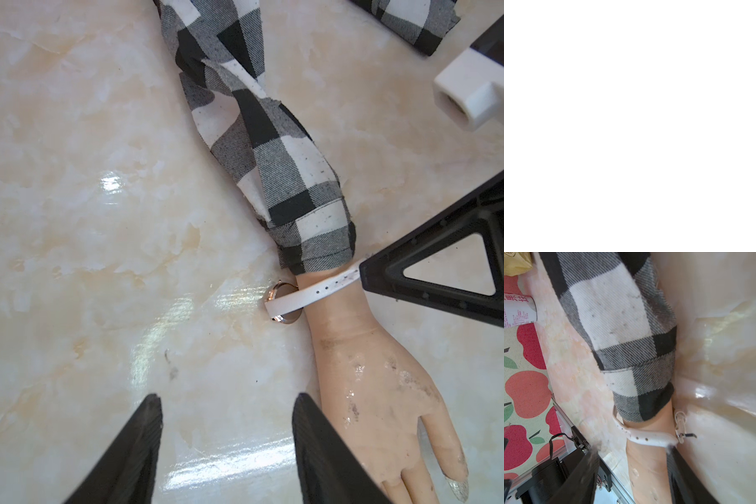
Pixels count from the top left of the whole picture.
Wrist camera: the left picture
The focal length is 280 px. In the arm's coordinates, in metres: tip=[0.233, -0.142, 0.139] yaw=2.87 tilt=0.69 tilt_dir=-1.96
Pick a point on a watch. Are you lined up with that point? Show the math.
Watch: at (304, 295)
Going straight down, the gripper lands at: (216, 354)
Error right in the image ≈ 0.056 m
Error up in the image ≈ 0.040 m
Image right, in the arm's axes = (cos(yaw), sin(yaw)) = (cos(2.87), sin(2.87)) = (-0.963, 0.268)
Image up, in the arm's axes = (-sin(yaw), cos(yaw)) = (-0.268, -0.963)
Move = error right × image right + error up × image up = 0.056 × (-0.963, 0.268) + 0.040 × (-0.268, -0.963) = (-0.065, -0.024) m
Goal = tip + move = (0.233, -0.142) + (-0.065, -0.024) = (0.168, -0.166) m
Length of the move = √((-0.065)² + (-0.024)²) = 0.069 m
Lined up (within 0.02 m)? 0.069 ≥ 0.02, so no
